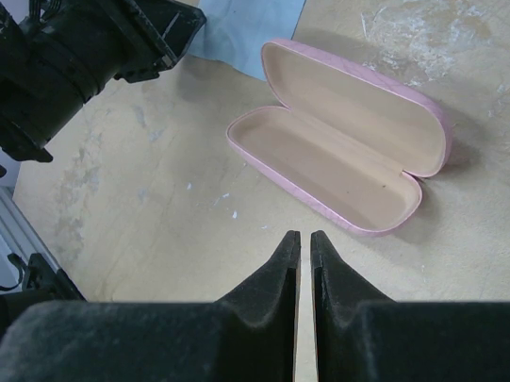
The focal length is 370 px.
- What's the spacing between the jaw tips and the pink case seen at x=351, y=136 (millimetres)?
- Something like 148 millimetres.
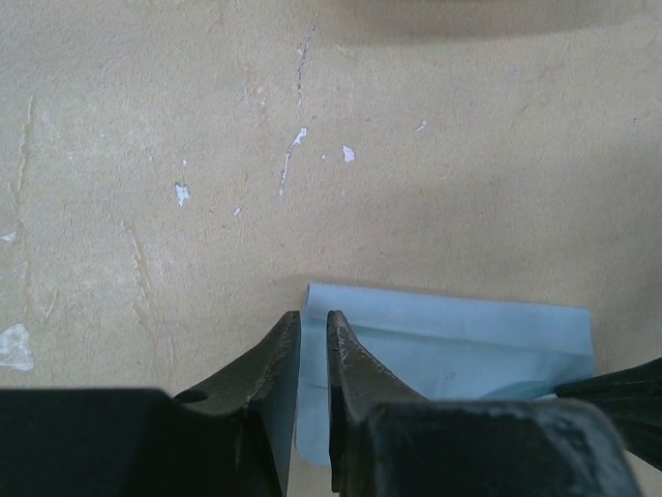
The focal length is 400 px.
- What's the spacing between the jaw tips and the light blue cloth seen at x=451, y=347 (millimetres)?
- Something like 72 millimetres.
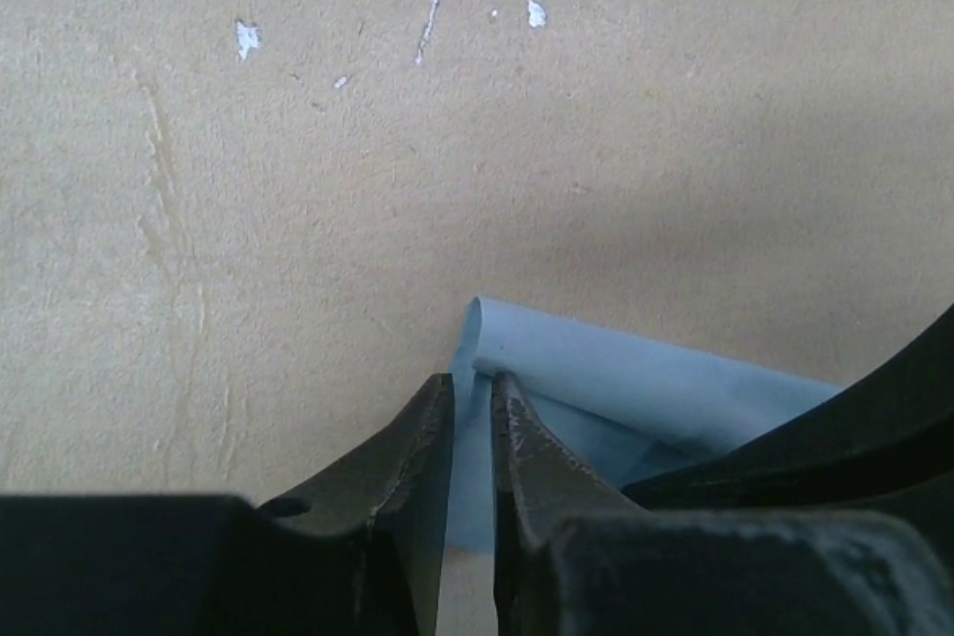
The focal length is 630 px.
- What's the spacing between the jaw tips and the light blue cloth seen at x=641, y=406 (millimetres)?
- Something like 43 millimetres.
